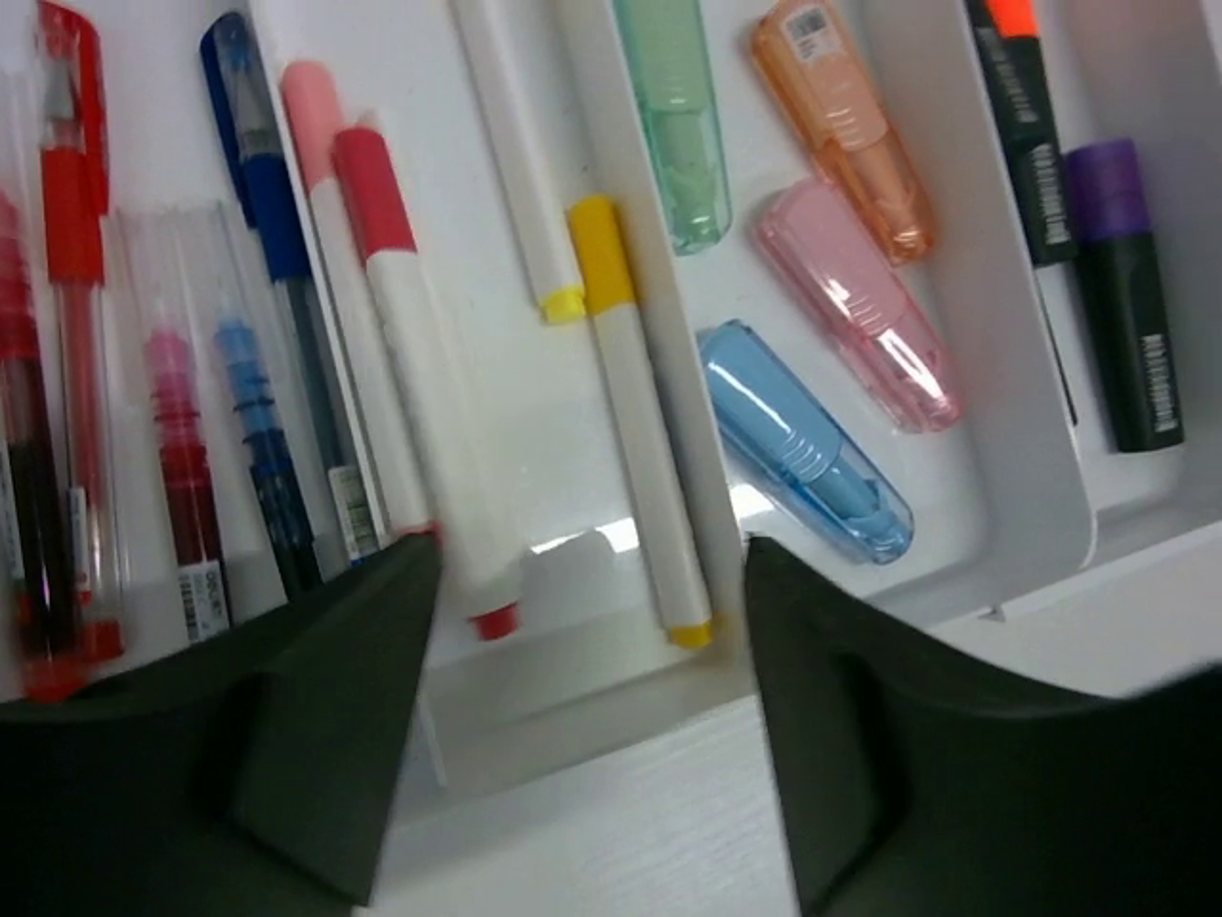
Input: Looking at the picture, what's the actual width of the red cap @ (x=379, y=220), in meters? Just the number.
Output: 0.013
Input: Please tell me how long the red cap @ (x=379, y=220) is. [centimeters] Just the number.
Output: 3.0
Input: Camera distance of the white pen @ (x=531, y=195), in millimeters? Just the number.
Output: 196
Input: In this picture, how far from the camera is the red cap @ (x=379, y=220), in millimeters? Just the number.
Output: 176
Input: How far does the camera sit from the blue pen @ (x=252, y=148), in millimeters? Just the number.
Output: 176
